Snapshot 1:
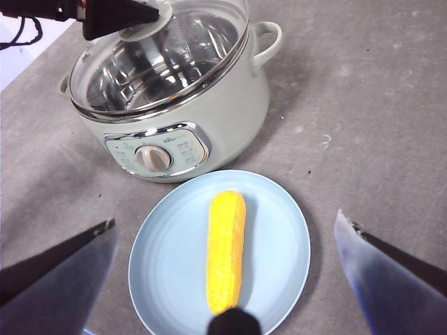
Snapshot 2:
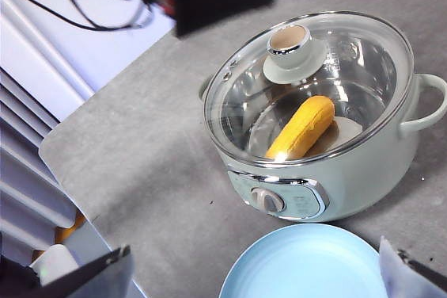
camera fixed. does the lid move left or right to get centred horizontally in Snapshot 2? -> Left.
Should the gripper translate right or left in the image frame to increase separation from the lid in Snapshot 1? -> Right.
